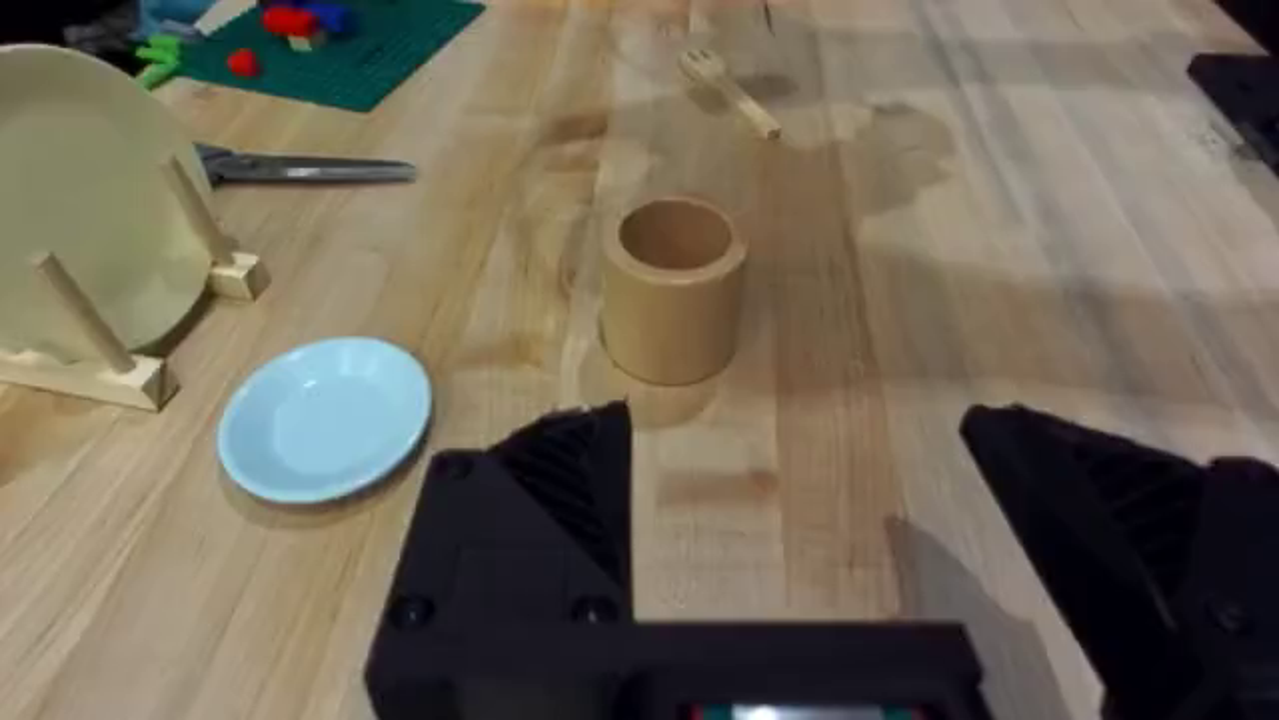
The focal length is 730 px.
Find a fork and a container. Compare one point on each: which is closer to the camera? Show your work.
Fork: pixel (730, 91), depth ≈ 45.9 cm
Container: pixel (324, 413), depth ≈ 28.7 cm
Depths: 28.7 < 45.9
Closer to the camera: container
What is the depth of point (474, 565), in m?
0.143
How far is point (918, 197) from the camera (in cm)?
39.1
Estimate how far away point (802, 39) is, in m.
0.516
